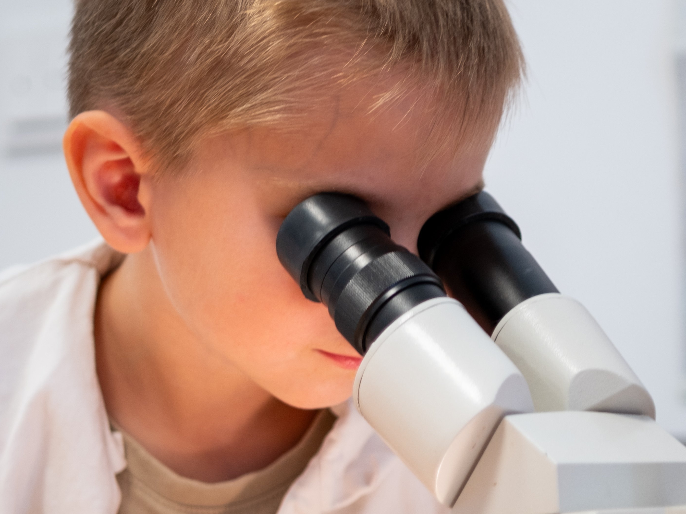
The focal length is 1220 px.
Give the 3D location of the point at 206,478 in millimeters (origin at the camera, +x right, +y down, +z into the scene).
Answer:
(-110, 180, 996)

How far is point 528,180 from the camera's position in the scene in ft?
4.22

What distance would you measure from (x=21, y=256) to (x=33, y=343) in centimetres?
50

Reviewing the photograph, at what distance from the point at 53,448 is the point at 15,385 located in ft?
0.19

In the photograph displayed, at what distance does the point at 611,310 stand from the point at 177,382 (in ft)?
1.62

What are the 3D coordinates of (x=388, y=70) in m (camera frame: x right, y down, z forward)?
(0.03, -0.11, 0.75)

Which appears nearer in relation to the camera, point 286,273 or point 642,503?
point 642,503

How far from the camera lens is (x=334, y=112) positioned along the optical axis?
0.74m

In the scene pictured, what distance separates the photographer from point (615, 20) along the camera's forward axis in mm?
1264

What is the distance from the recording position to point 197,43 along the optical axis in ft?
2.60

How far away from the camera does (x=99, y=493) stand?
92cm

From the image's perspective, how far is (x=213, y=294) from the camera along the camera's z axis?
2.59ft

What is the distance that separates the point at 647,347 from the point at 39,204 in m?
0.71

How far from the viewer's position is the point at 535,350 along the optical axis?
2.04ft

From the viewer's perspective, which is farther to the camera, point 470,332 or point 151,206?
point 151,206

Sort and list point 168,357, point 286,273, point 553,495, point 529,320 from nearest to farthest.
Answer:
point 553,495 → point 529,320 → point 286,273 → point 168,357

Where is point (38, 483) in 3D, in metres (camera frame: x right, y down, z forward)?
(-0.23, 0.17, 0.93)

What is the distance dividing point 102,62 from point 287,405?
1.11 feet

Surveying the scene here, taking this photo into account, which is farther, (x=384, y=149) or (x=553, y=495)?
(x=384, y=149)

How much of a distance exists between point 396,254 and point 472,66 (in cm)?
20

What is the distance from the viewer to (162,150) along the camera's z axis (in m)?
0.82

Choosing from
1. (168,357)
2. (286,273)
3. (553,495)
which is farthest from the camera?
(168,357)

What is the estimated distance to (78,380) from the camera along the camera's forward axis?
0.93 m
